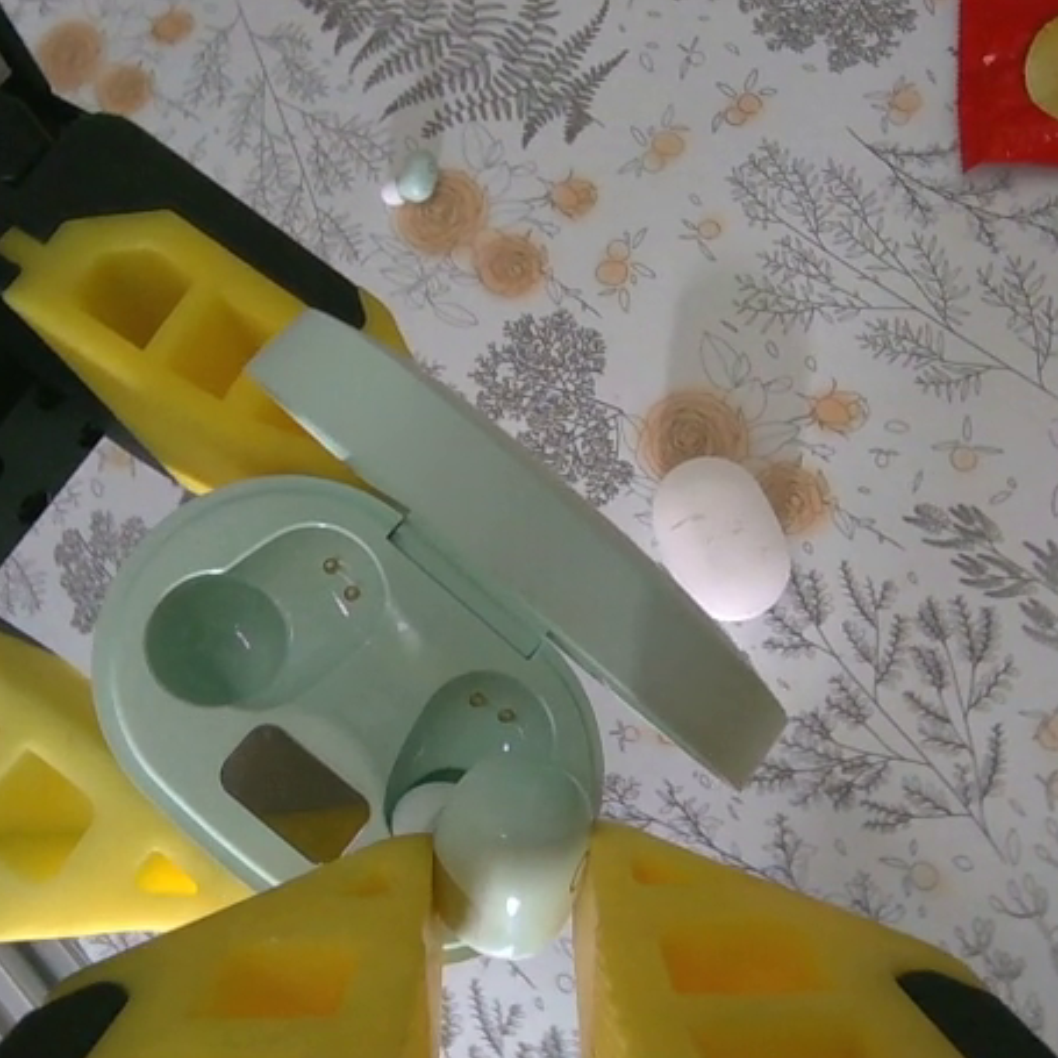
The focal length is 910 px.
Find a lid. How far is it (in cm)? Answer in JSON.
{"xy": [491, 508], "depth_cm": 6.7}
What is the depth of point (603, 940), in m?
0.068
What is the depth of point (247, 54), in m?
0.424
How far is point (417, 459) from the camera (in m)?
0.068
